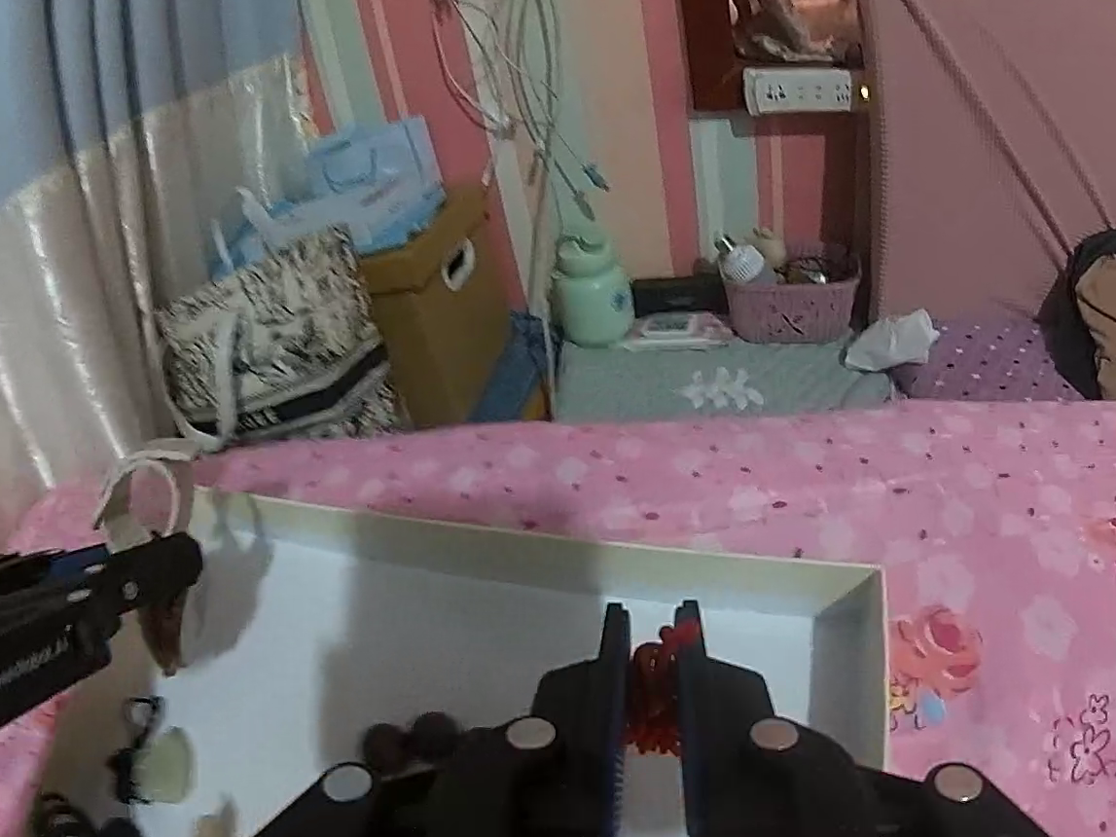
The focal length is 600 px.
If you guide a person facing the camera toward the basket at x=768, y=312 by clock directions, with 12 straight ahead, is it closer to 3 o'clock or 9 o'clock? Answer in JSON. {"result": "9 o'clock"}
Would the basket at x=768, y=312 have to move rightward in the picture to reach its centre? Answer in JSON. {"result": "no"}
